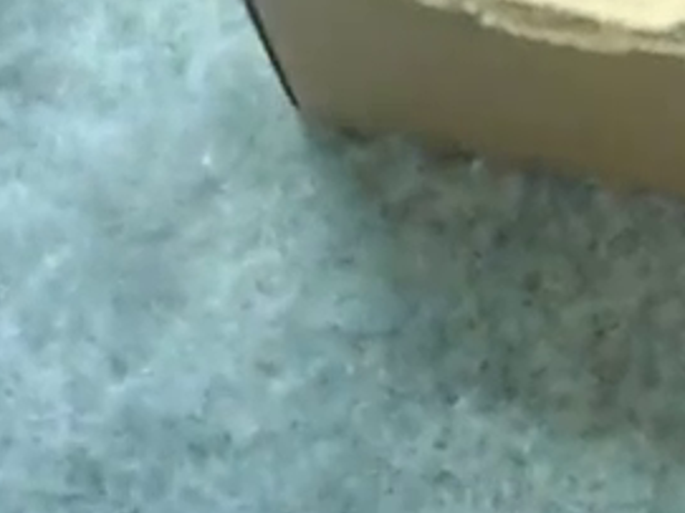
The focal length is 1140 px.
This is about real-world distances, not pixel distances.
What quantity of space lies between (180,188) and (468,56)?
0.170ft

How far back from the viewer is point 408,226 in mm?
146

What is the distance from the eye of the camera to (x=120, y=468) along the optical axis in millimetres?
142

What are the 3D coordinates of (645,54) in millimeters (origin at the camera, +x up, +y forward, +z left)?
(18, 99, -26)

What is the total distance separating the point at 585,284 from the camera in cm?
14.2

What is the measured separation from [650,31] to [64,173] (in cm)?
8.3

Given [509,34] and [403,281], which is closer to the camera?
[509,34]

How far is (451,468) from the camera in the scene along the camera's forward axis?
138 millimetres

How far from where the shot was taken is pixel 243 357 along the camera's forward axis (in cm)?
14.4

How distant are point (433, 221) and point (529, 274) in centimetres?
1.4

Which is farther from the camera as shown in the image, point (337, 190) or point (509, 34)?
point (337, 190)

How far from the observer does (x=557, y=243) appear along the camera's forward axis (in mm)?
143

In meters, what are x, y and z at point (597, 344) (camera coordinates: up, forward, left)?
(-0.011, 0.139, -0.032)

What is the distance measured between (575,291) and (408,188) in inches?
0.99

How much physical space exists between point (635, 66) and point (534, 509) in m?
0.058

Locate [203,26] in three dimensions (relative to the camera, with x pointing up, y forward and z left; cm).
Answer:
(3.0, 15.6, 1.8)

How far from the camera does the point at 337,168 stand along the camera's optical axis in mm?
149

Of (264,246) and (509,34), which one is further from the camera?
(264,246)

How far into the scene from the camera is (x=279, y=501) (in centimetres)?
13.9

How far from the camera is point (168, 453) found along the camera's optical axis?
14.2cm

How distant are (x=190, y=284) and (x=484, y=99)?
0.046 metres
